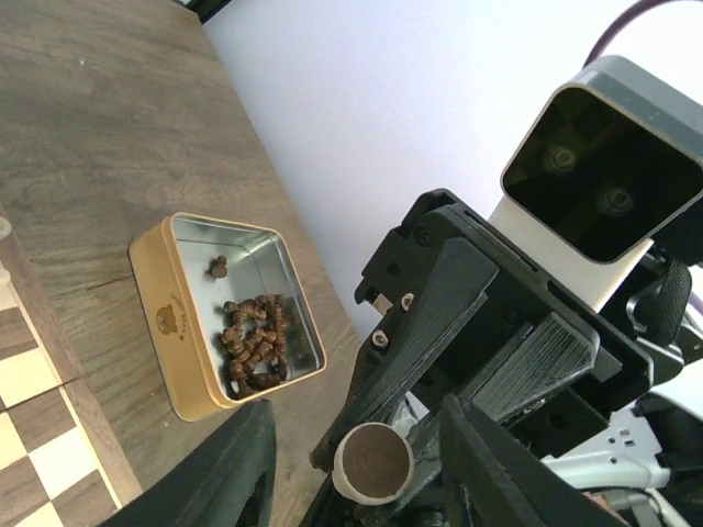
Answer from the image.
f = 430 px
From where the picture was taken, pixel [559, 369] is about 12.3 cm away.
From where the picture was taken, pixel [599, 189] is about 11.5 cm away.
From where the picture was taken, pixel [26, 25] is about 40.6 cm away.
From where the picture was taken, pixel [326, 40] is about 72.3 cm away.
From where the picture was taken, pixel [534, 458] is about 6.3 cm away.
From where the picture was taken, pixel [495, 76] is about 66.0 cm away.
